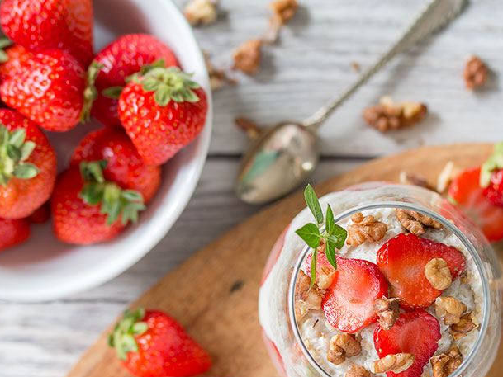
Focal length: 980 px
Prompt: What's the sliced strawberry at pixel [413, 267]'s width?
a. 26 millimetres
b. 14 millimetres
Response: a

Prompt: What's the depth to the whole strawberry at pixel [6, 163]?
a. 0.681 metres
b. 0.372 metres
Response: b

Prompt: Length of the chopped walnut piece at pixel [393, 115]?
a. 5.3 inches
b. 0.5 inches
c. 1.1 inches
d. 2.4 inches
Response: c

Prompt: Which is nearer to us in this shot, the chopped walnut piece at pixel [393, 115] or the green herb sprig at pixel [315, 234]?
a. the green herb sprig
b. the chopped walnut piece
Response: a

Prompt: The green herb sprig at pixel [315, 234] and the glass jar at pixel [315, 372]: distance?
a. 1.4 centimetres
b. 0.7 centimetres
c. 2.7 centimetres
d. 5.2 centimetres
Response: d

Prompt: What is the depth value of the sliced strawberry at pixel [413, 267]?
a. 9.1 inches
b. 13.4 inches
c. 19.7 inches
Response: b

